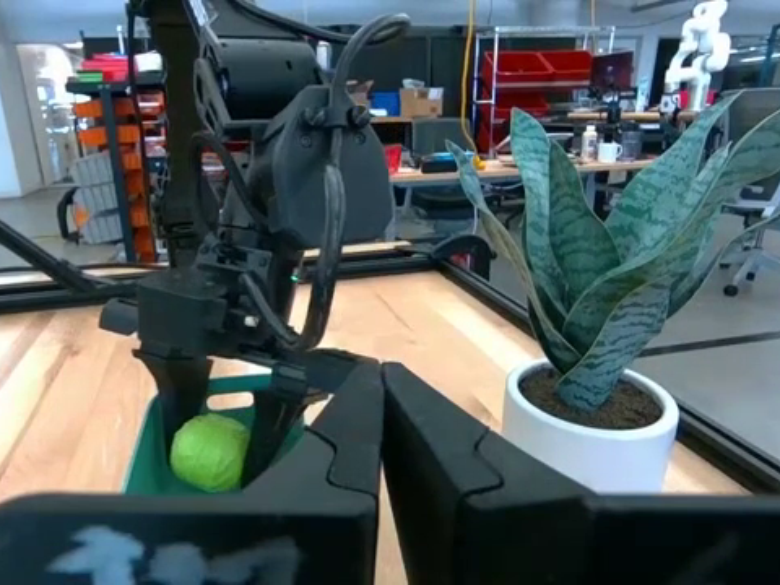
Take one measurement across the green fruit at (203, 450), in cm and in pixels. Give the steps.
Real span ~ 4.4 cm
Edge pixels: (172, 444), (242, 459)
Apparent span = sqrt((242 - 172)**2 + (459 - 444)**2) = 72 px
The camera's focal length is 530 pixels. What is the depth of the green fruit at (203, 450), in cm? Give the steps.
Depth = focal length * real span / apparent span = 530 * 4.4 / 72 = 32.4 cm
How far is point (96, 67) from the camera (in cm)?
244.6
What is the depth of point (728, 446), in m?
0.358
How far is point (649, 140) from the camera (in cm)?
295.7
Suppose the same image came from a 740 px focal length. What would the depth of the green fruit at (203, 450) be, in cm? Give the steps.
Depth = focal length * real span / apparent span = 740 * 4.4 / 72 = 45.2 cm
